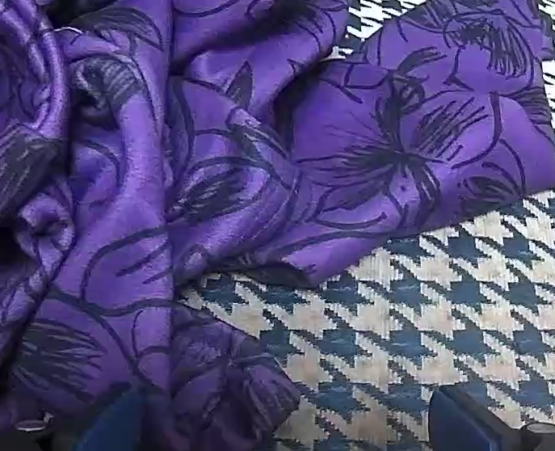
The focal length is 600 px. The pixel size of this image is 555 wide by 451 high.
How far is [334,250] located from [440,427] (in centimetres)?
9.9

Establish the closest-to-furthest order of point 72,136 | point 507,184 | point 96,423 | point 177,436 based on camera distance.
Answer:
point 96,423
point 177,436
point 72,136
point 507,184

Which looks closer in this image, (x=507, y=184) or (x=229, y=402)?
(x=229, y=402)

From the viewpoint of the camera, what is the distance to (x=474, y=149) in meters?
0.226

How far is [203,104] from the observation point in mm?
212

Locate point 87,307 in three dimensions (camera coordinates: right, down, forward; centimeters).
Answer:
(-5.6, 2.4, 17.0)

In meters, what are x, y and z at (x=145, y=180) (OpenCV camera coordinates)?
(-0.037, -0.013, 0.166)

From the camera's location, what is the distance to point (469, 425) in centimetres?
10.6

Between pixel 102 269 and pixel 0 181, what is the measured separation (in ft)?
0.127

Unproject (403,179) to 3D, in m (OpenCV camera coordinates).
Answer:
(0.047, -0.017, 0.220)

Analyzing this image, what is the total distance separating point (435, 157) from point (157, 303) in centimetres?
11.9

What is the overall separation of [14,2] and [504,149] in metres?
0.188

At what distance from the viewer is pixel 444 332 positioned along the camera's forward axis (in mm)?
217

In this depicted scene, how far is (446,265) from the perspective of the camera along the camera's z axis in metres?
0.235

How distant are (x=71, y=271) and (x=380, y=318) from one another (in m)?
0.115

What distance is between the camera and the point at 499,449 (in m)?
0.093

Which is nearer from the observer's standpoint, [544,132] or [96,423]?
[96,423]

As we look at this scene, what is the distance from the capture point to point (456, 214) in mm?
234

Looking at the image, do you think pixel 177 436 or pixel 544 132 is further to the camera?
pixel 544 132

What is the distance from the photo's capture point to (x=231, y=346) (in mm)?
201

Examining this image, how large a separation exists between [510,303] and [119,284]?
0.148 meters

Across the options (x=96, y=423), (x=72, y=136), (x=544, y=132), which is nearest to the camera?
(x=96, y=423)

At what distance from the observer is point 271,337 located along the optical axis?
0.223 m
